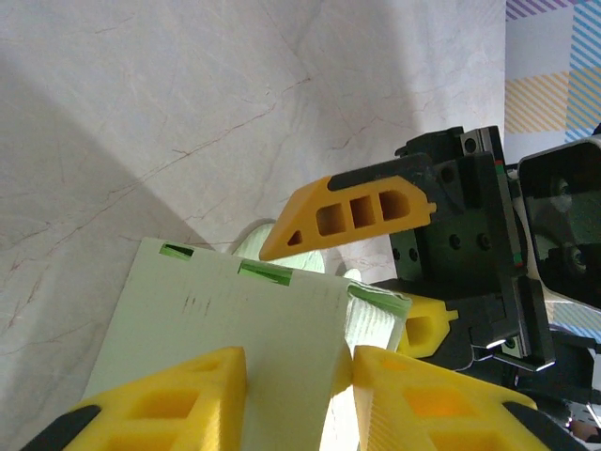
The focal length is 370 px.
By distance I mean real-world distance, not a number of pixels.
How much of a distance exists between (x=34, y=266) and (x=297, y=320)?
0.307 feet

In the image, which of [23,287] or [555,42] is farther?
[555,42]

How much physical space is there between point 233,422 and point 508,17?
0.722 meters

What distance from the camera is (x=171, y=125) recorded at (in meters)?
0.155

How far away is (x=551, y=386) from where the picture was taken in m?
0.354

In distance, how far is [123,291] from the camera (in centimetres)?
14.5

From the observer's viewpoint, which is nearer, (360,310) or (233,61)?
(360,310)

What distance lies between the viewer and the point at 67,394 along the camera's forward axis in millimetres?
134

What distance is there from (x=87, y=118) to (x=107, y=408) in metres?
0.106

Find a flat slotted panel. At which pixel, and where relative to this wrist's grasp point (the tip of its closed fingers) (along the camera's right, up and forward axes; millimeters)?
(225, 315), offset (-21, 10, 14)

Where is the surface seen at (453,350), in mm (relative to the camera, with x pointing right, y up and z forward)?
(58, -45, 134)

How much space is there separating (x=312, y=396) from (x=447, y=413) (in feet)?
0.094

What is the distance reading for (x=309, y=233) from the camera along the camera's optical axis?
0.441 ft

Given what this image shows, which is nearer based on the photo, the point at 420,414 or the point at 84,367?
the point at 420,414

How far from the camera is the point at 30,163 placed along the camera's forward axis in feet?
0.390

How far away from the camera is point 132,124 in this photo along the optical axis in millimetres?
143

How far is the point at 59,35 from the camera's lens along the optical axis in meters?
0.122

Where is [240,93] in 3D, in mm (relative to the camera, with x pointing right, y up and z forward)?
(-27, 66, 181)
